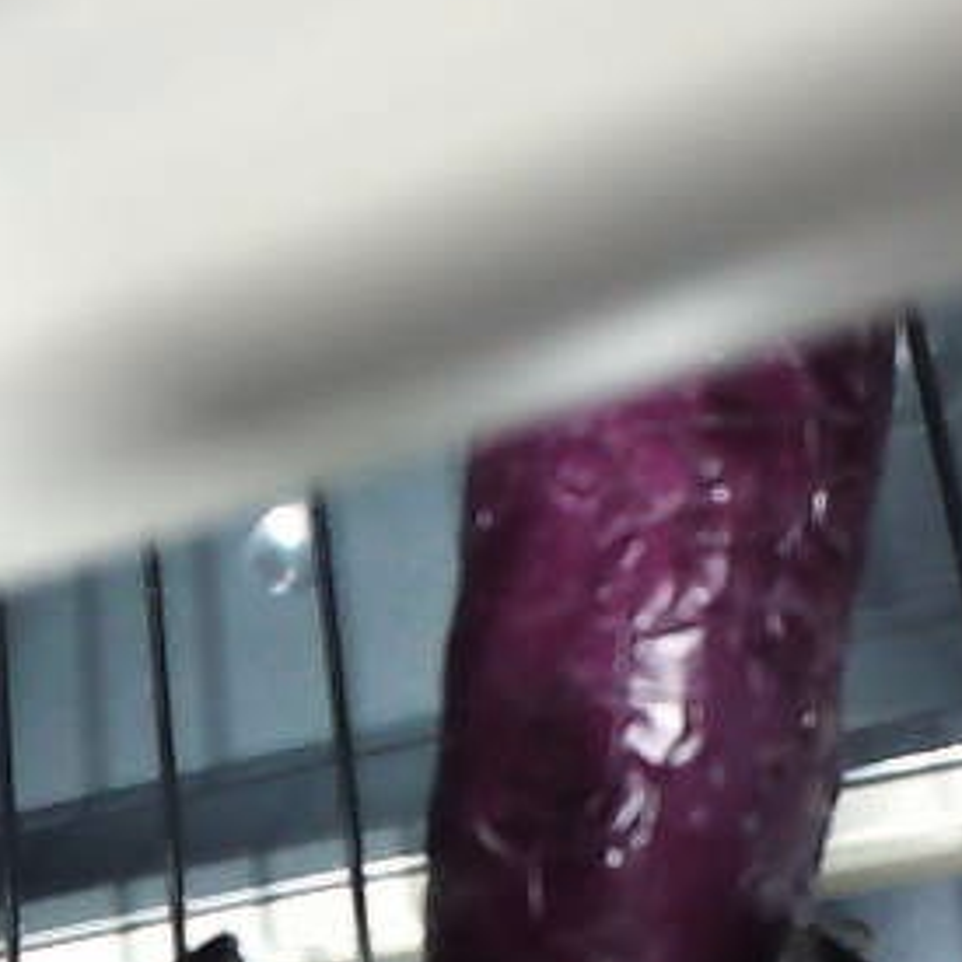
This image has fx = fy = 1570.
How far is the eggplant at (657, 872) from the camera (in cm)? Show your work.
Real size ≈ 3.0 cm
Edge pixels: (429, 847), (808, 889)
Size in pixels = sqrt((808 - 429)^2 + (889 - 847)^2) = 381 px
Distance = focal length * real size / size in pixels = 1570 * 3.0 / 381 = 12.4 cm
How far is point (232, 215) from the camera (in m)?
0.079
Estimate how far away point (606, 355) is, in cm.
8.8
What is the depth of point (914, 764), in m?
0.185
